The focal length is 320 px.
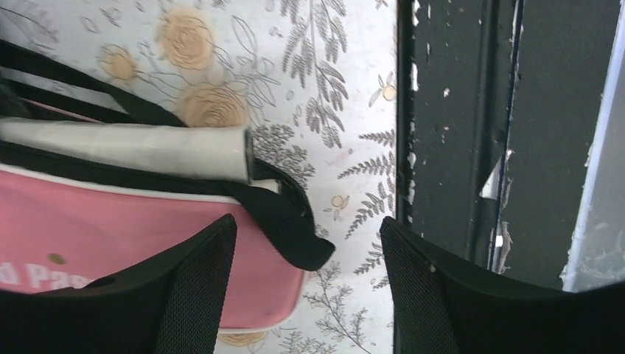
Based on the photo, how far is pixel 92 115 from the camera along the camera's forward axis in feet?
0.573

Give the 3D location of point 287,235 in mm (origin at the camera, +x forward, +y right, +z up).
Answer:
(167, -14, -29)

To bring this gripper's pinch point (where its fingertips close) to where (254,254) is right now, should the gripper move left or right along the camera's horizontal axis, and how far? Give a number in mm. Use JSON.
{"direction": "left", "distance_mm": 30}

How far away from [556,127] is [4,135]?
11.97 inches

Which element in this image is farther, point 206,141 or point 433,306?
point 206,141

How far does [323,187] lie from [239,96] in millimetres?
74

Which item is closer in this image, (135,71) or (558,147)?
(135,71)

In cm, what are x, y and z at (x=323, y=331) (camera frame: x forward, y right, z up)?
(23.7, 0.7, -11.3)

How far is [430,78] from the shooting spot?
0.602ft

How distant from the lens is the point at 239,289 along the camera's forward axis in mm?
182

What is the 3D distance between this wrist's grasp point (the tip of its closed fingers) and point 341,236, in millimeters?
69

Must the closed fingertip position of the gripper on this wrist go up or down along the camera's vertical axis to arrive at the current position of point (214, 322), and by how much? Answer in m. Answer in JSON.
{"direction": "down", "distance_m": 0.032}

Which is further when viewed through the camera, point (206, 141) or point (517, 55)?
point (517, 55)

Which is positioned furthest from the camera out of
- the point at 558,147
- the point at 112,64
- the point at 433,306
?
the point at 558,147

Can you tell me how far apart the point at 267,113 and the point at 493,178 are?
0.150 m

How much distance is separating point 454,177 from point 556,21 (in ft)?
0.336

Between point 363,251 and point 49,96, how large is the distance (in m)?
0.207

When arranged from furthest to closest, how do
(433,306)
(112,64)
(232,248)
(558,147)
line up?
(558,147), (112,64), (232,248), (433,306)

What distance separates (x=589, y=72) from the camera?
187 millimetres

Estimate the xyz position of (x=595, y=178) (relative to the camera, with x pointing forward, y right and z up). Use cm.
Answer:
(21.1, 18.9, 0.1)

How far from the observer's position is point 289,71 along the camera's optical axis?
0.177 meters

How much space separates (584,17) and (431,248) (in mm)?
177

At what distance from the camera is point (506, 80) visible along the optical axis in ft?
0.611

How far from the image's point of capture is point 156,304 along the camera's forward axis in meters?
0.071

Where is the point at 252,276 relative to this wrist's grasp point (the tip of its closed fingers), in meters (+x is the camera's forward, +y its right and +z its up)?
(0.031, -0.033, -0.036)

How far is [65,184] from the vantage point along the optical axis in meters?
0.142

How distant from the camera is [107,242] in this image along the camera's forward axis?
0.160 m
